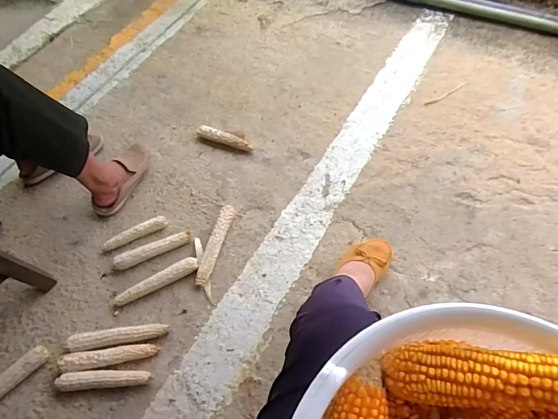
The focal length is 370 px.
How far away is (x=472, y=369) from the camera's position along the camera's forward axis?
274mm

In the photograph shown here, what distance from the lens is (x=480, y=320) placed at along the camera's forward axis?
0.28 m

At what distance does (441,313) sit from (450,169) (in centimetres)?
77.9

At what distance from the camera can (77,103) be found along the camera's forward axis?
115.1 centimetres

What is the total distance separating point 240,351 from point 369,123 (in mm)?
698

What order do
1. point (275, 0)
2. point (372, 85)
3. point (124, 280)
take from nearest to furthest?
point (124, 280)
point (372, 85)
point (275, 0)

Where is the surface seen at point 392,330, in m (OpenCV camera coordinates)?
(0.085, 0.090, 0.276)

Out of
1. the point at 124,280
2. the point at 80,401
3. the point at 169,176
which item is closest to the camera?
the point at 80,401

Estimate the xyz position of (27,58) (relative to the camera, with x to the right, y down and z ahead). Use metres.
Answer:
(-0.851, -0.510, 1.259)

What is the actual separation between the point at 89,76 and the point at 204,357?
99.0 centimetres

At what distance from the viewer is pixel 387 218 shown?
2.958ft

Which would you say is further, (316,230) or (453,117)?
(453,117)

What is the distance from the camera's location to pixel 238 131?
3.424ft

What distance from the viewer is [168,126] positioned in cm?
108.0

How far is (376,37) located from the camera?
124.3 cm

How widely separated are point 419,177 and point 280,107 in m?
0.44

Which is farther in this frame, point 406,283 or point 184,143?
point 184,143

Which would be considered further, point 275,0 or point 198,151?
point 275,0

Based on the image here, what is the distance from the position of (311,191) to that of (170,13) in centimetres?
89.9

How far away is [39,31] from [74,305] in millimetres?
1092

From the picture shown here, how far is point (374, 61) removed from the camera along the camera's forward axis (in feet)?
3.87

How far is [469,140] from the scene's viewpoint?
3.306 feet

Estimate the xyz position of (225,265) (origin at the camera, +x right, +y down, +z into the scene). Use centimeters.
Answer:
(-12.3, 13.0, 86.0)
